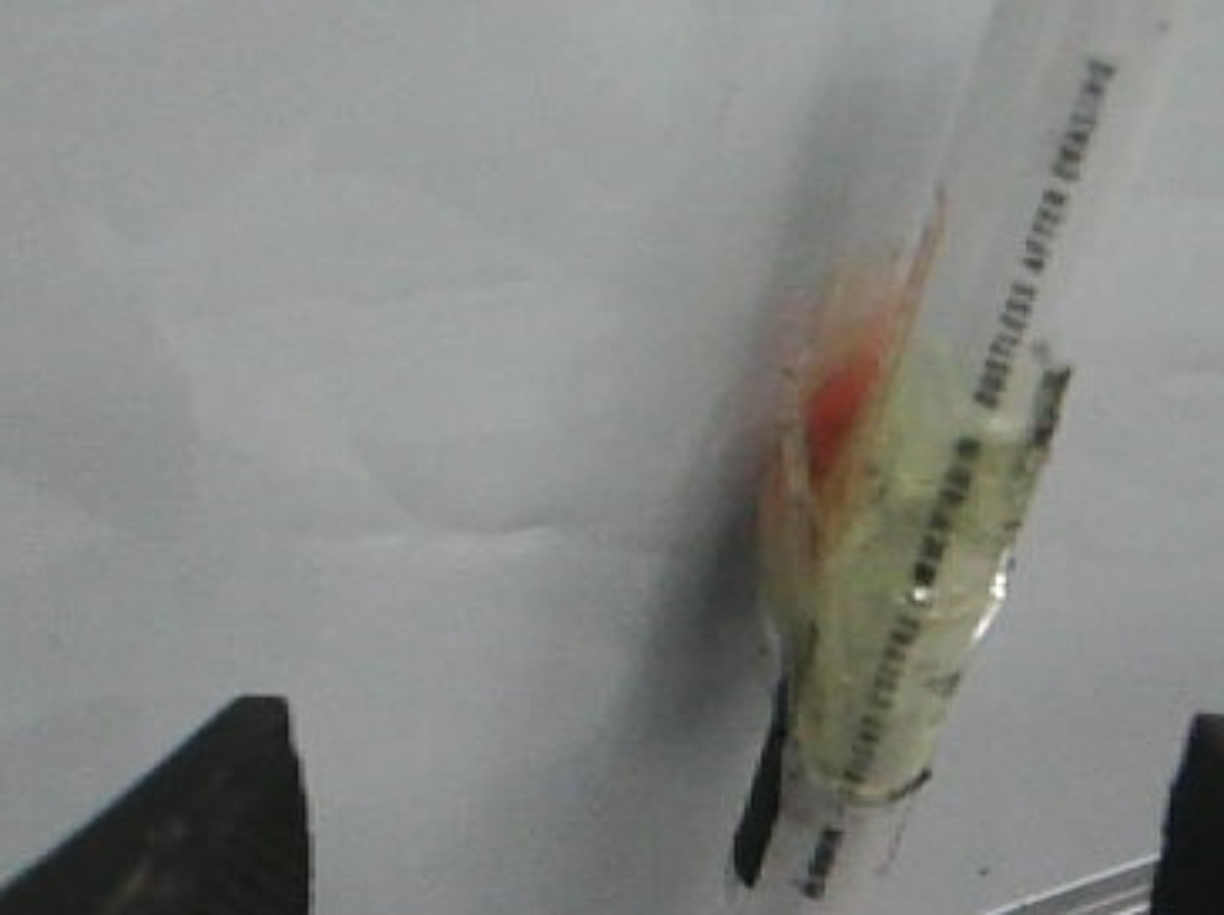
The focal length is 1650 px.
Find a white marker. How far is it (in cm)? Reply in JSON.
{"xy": [927, 393], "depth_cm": 13.5}
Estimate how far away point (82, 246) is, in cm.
10.6
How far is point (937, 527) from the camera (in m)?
0.14
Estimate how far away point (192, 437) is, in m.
0.12
